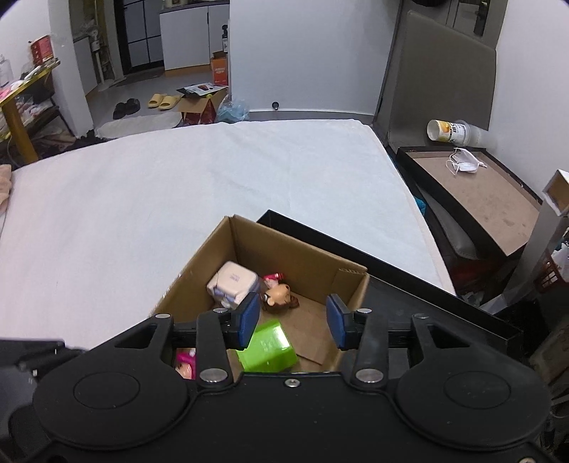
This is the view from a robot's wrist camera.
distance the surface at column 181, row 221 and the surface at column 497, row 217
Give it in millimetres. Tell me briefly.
roughly 666 millimetres
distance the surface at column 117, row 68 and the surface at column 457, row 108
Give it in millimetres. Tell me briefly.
roughly 3500 millimetres
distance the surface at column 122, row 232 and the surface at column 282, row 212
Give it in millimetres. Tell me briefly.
roughly 275 millimetres
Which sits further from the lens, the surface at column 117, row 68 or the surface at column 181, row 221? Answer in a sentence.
The surface at column 117, row 68, it's more distant.
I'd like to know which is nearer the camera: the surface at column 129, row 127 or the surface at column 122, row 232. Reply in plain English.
The surface at column 122, row 232, by the look of it.
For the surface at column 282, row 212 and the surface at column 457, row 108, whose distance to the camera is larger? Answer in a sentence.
I'd go with the surface at column 457, row 108.
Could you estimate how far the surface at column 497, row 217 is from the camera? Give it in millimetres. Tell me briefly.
About 484 millimetres.
